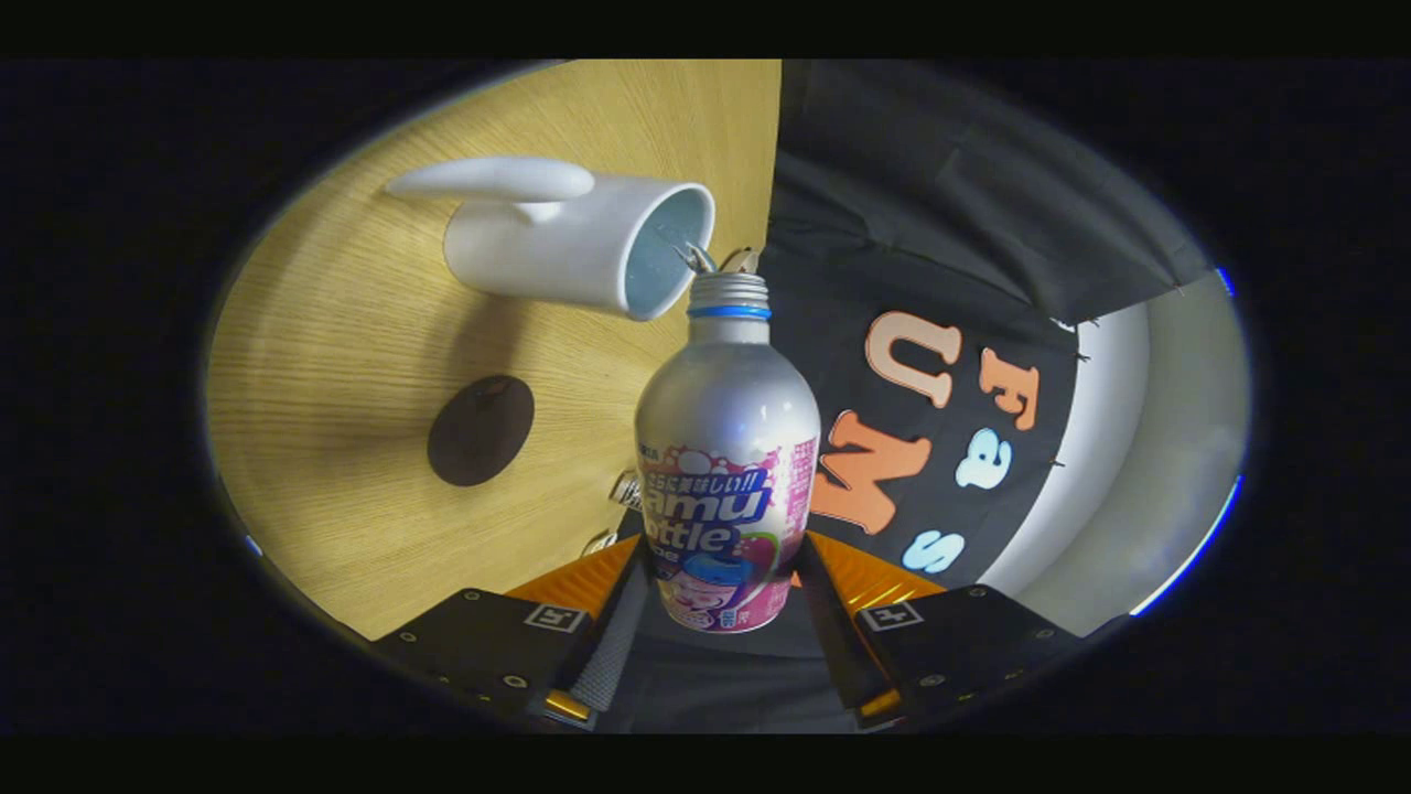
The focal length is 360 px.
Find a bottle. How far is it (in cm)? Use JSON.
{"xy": [728, 463], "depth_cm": 10.1}
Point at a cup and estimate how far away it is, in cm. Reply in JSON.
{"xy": [573, 237], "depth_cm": 10.7}
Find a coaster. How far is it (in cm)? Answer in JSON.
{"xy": [481, 431], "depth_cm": 20.6}
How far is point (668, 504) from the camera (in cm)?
11.0
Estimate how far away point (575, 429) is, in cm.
36.5
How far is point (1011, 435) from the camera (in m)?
0.814
